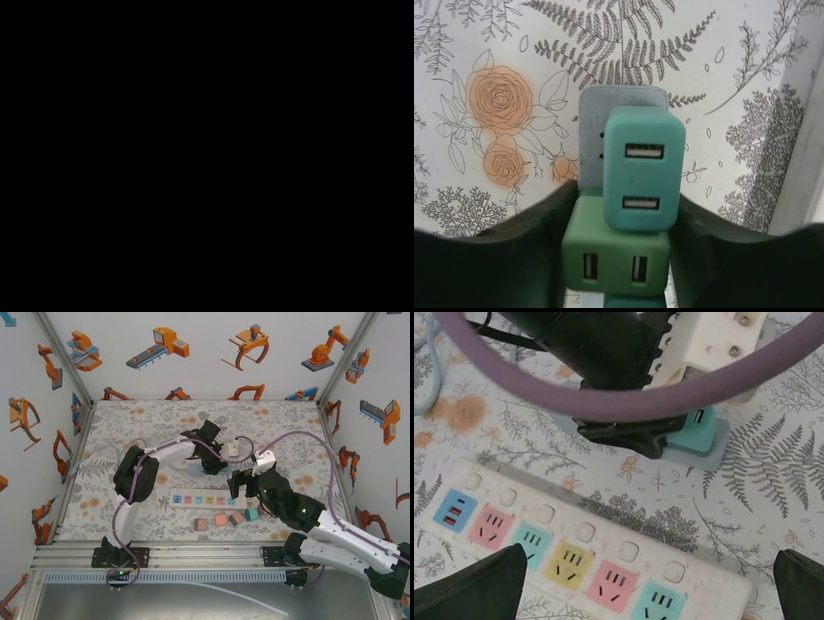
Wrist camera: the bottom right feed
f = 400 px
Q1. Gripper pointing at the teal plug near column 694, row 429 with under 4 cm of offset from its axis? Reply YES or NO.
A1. NO

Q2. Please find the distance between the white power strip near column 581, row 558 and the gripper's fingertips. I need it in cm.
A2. 19.8 cm

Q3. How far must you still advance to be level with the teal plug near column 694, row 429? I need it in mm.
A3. 183 mm

